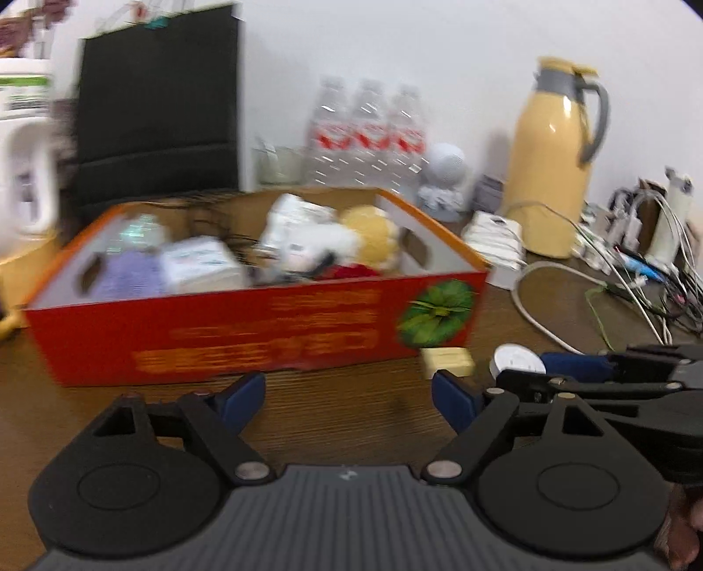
Estimate the camera's range to the surface at x=266, y=284. A rough figure will do.
~30 centimetres
Which sits closer to the camera, the surface at x=337, y=402 or the surface at x=153, y=326, in this frame?
The surface at x=153, y=326
I'm trying to figure out if the surface at x=76, y=300 or the surface at x=122, y=375 is closer to the camera. Which?
The surface at x=122, y=375
The surface at x=174, y=124 is how far from the camera? A rough figure will do.
~34 centimetres
Tell me how far into the scene the surface at x=275, y=458 sits, measured from the camera. A rough figure will do.
~16 centimetres
Kindly provide the distance between the surface at x=275, y=458 and the surface at x=122, y=375. A rough figure will do.
~12 centimetres
Any idea how far the surface at x=174, y=124 is from the surface at x=76, y=300? A rough figure will do.
~26 centimetres
